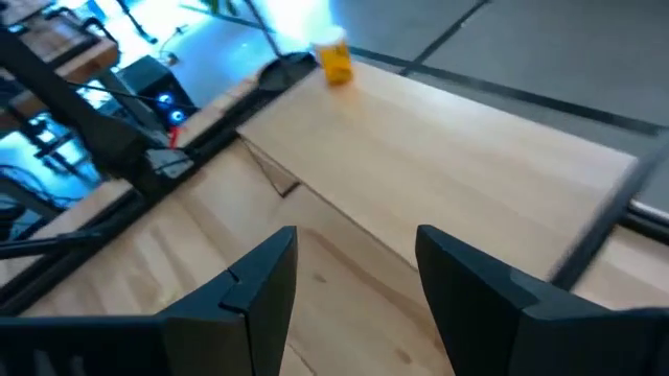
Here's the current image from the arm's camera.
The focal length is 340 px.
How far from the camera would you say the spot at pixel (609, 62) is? From where the picture was taken, the spot at pixel (609, 62) is about 65.3 inches away.
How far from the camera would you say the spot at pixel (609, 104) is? From where the picture was taken, the spot at pixel (609, 104) is about 59.4 inches away.
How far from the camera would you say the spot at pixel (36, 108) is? From where the picture was taken, the spot at pixel (36, 108) is about 47.5 inches away.
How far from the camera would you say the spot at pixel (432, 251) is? From where the picture was taken, the spot at pixel (432, 251) is about 3.6 inches away.
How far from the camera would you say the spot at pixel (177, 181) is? From where the picture was taken, the spot at pixel (177, 181) is about 25.7 inches away.
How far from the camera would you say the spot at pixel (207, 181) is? From where the picture was taken, the spot at pixel (207, 181) is about 25.5 inches away.
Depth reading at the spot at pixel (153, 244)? Seen from the camera, the spot at pixel (153, 244) lies at a depth of 22.9 inches.
